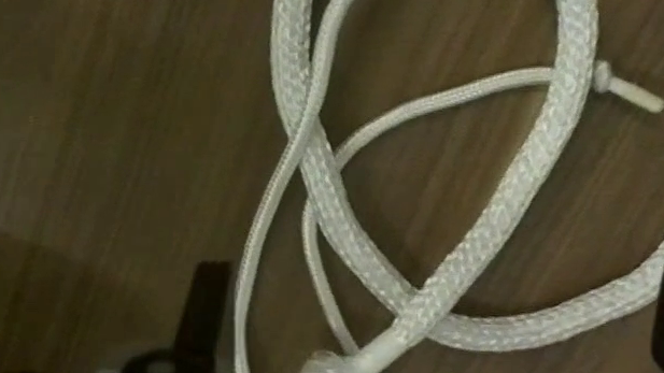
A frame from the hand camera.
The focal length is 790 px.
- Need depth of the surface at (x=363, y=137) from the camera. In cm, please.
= 30.4
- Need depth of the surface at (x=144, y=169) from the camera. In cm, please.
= 30.1
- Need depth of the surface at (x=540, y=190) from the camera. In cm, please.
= 32.0
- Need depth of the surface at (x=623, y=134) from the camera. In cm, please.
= 31.7
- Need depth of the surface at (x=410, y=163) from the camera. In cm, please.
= 31.2
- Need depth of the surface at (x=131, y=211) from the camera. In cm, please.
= 30.6
